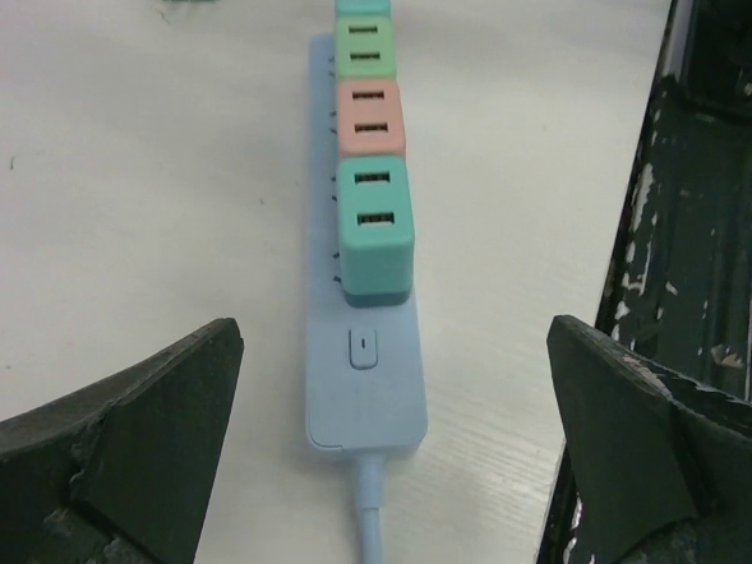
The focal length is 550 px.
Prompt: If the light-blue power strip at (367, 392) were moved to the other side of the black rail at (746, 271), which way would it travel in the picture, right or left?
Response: Right.

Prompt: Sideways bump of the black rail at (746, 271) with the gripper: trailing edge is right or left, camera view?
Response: Left.

